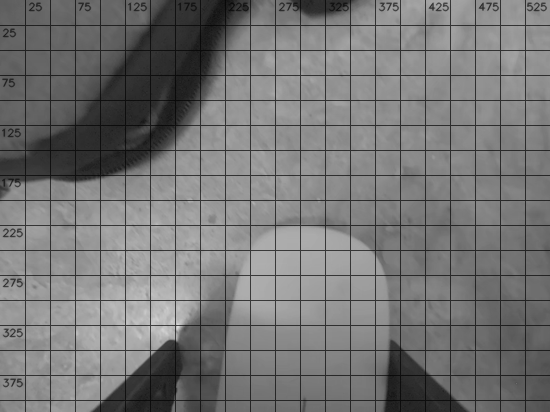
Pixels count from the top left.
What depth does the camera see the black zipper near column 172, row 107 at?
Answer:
approx. 9.7 centimeters
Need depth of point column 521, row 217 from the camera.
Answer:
approx. 9.9 centimeters
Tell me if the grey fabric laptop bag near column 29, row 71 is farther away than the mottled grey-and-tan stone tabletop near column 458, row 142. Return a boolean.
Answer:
false
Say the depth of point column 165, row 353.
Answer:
approx. 8.3 centimeters
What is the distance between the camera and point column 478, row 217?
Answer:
approx. 10.0 centimeters
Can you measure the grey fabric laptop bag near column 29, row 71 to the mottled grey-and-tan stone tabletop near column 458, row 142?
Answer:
approx. 16.2 centimeters
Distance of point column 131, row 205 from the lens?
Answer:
approx. 10.5 centimeters
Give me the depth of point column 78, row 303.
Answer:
approx. 10.3 centimeters
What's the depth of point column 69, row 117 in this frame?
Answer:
approx. 7.5 centimeters
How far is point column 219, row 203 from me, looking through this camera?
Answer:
approx. 10.4 centimeters
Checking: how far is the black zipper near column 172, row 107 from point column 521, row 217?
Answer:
approx. 15.8 centimeters
